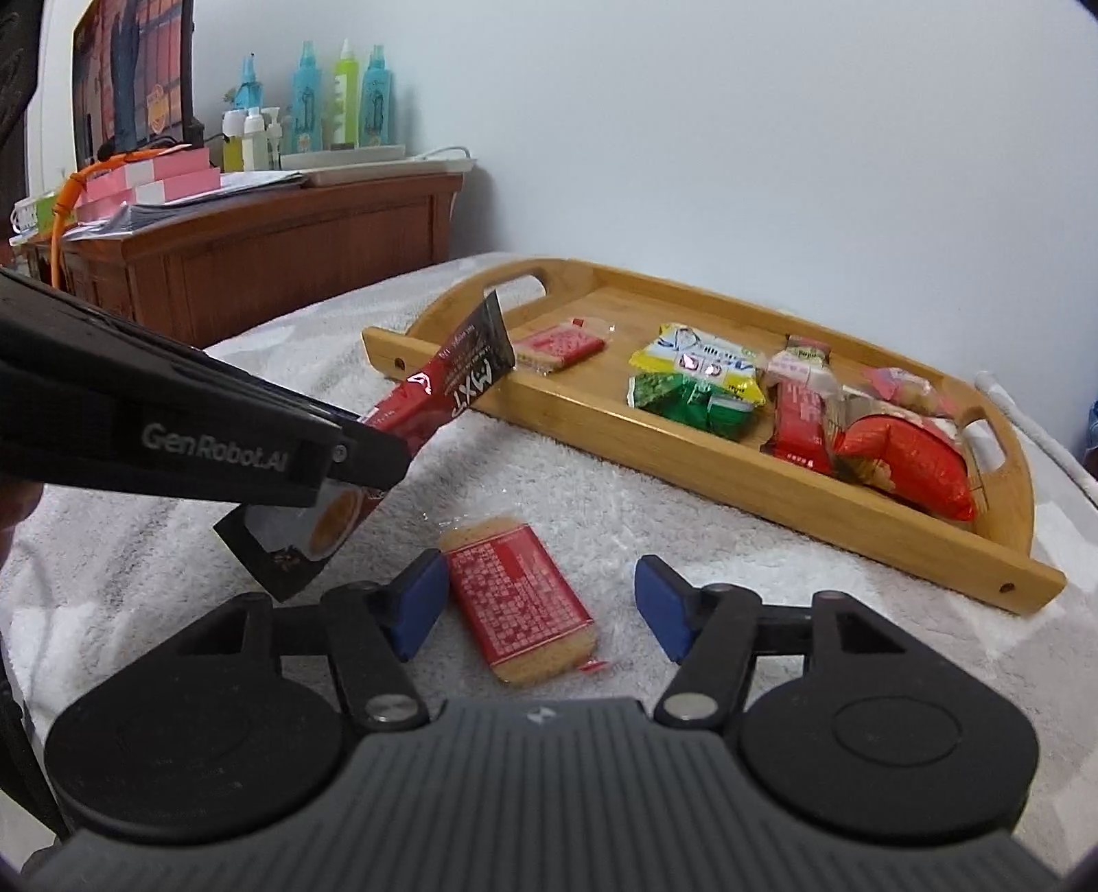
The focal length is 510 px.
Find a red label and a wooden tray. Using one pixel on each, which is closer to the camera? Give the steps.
Red label: pixel (516, 602), depth ≈ 13.5 cm
Wooden tray: pixel (577, 407), depth ≈ 22.0 cm
Compare the depths: 13.5 < 22.0
Answer: red label
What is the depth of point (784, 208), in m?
0.527
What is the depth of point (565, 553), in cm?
18.4
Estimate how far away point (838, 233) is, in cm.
50.6
